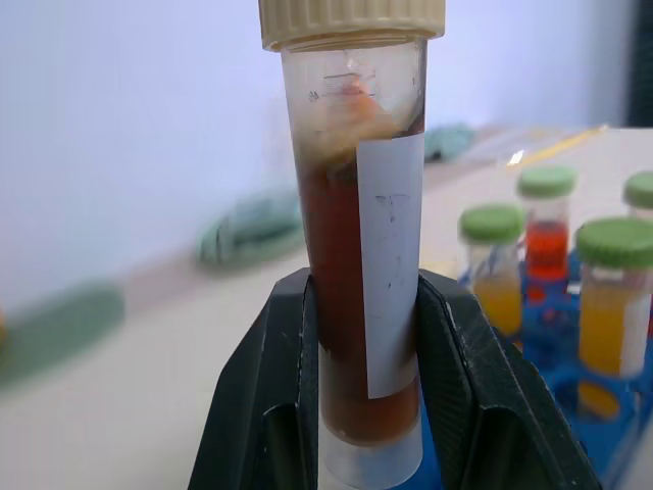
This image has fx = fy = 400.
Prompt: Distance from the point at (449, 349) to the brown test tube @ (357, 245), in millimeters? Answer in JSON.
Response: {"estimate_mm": 24}

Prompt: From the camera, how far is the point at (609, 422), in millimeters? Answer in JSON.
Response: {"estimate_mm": 194}

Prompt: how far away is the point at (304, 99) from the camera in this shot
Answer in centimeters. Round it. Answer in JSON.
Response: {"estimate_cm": 7}

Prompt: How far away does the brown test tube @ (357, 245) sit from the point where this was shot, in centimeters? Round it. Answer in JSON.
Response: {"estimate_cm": 7}

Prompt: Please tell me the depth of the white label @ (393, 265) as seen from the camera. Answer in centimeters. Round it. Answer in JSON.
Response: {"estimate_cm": 8}

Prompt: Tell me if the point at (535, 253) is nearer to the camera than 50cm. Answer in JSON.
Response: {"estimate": true}

